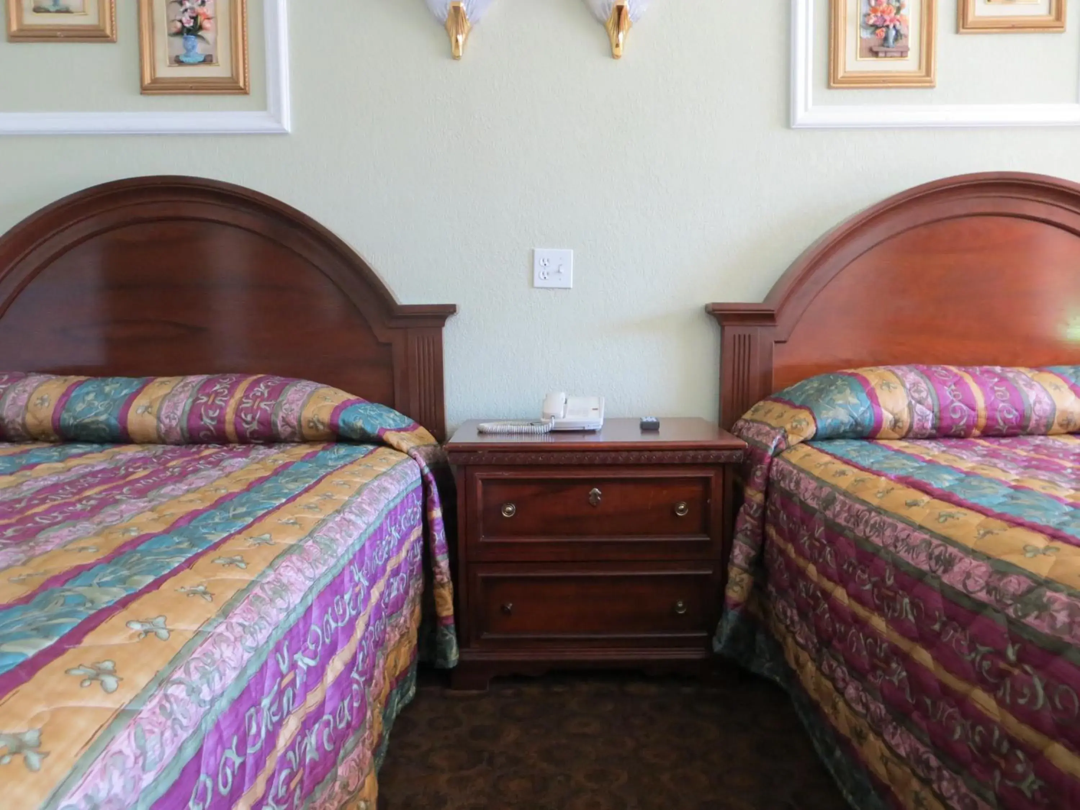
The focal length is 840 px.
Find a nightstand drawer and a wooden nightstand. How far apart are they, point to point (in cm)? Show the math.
Nightstand drawer: at (594, 605), depth ≈ 204.3 cm
Wooden nightstand: at (591, 547), depth ≈ 201.9 cm
Offset in the image plane ≈ 14.6 cm
Depth offset = 204.3 - 201.9 = 2.4 cm
Distance = sqrt(offset in the image plane^2 + depth offset^2) = sqrt(14.6^2 + 2.4^2) = 14.8 cm
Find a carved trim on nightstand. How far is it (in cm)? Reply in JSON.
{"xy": [602, 457], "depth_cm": 198.6}
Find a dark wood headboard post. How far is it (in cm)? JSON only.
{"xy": [744, 356], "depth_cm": 232.8}
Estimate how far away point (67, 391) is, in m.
2.091
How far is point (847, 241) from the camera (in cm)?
229.7
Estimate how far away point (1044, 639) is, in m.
1.127
